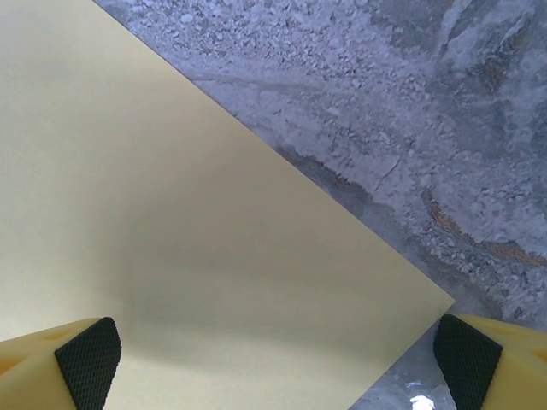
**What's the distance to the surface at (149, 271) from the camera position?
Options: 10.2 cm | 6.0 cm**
10.2 cm

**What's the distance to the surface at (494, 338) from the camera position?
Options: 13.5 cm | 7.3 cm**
7.3 cm

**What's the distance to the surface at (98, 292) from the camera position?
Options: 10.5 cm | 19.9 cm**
10.5 cm

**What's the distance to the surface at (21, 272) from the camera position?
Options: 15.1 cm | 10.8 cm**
10.8 cm

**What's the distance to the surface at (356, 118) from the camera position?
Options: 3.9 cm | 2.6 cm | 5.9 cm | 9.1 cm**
9.1 cm

